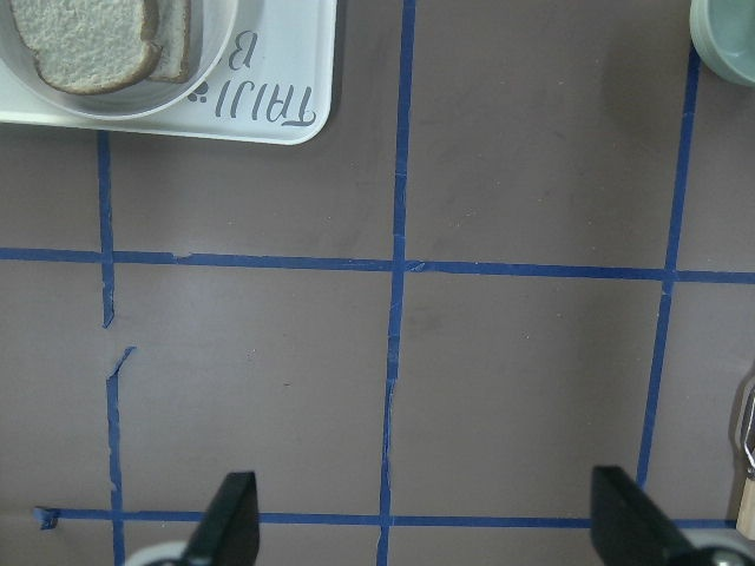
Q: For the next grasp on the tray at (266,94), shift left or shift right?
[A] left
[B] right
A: [A]
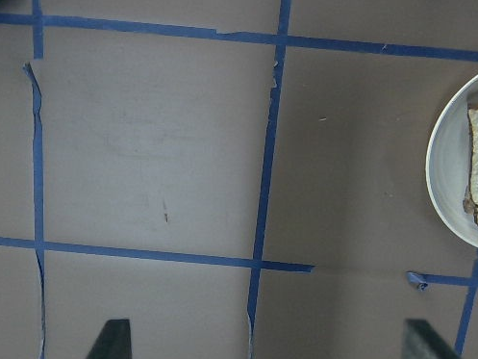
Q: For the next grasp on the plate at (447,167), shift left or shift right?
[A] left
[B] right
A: [B]
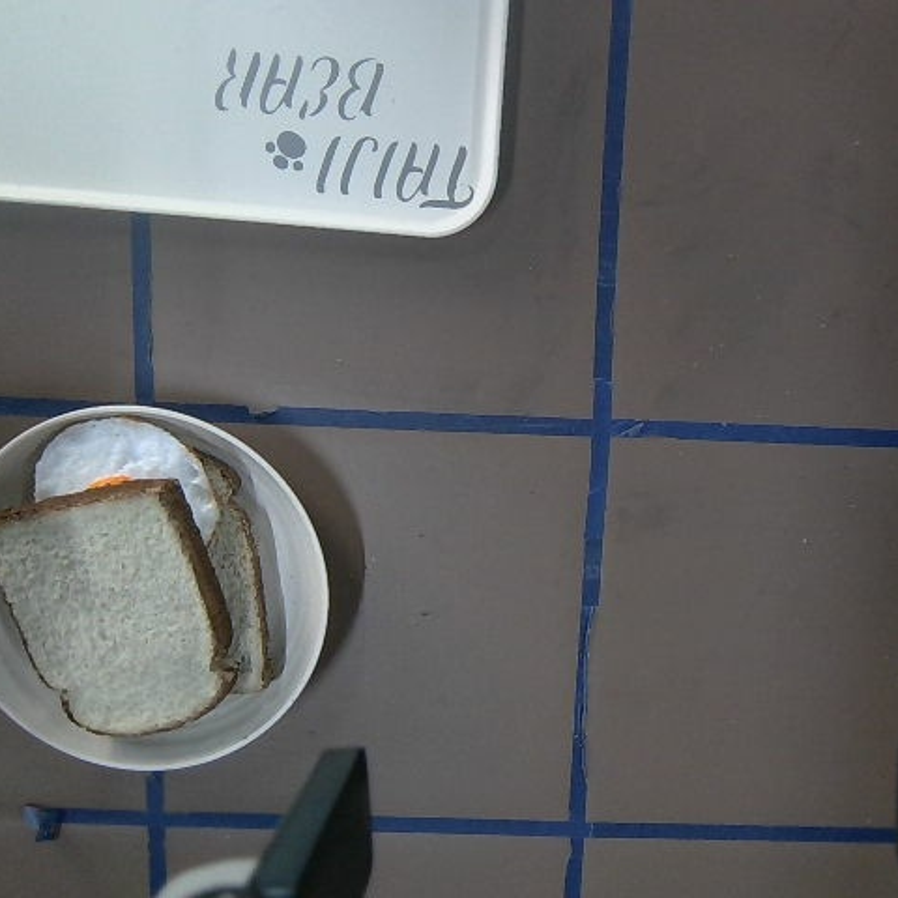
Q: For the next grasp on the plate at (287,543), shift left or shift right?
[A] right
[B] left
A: [B]
